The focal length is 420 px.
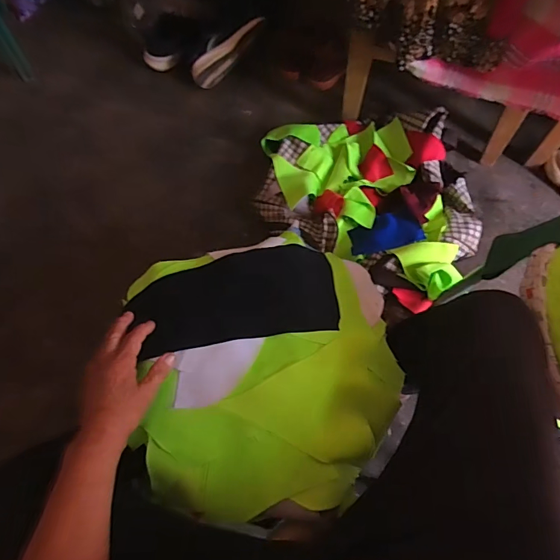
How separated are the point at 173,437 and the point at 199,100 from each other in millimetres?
930

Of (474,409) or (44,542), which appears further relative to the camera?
(474,409)

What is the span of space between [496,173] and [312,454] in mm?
885

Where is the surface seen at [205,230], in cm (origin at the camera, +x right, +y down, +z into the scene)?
(-17.7, -11.7, 100.6)

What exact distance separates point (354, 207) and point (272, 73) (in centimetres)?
48.4

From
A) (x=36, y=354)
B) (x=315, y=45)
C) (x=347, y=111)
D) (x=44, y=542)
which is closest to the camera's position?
(x=44, y=542)

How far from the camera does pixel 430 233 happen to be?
889 mm

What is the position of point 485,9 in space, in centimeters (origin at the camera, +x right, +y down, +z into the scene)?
(33.8, -44.6, 69.7)

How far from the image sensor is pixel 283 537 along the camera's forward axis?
49.7 centimetres

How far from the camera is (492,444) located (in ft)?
1.392

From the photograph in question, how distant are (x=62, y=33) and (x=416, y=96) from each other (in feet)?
3.150

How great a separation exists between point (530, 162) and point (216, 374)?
922 mm

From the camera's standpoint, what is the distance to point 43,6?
1.238m

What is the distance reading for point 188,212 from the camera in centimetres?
100.4

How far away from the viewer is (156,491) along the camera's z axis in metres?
0.515

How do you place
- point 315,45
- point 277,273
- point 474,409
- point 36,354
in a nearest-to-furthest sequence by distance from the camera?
1. point 474,409
2. point 277,273
3. point 36,354
4. point 315,45

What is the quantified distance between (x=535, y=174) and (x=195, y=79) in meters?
0.886

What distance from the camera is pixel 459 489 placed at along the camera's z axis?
1.379 feet

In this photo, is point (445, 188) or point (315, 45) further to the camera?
point (315, 45)

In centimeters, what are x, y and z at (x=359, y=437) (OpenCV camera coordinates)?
(9.5, 19.0, 50.8)

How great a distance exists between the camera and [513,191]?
102.2cm

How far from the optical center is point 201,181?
1.003 m
